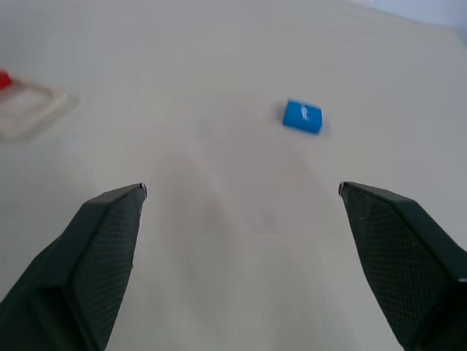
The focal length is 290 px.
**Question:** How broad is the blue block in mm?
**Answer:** 31mm

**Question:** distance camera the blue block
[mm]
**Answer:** 231mm

